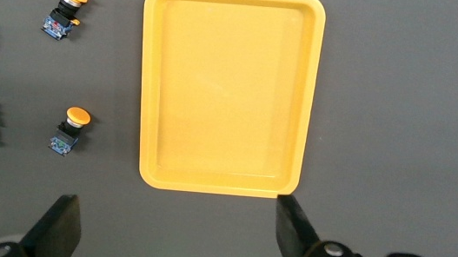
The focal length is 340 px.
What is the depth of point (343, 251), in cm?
10.2
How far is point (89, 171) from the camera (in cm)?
60.0
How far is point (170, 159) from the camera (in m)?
0.583
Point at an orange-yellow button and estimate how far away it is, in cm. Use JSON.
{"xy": [78, 115], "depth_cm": 55.2}
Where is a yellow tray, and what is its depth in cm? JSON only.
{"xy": [230, 54], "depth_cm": 53.2}
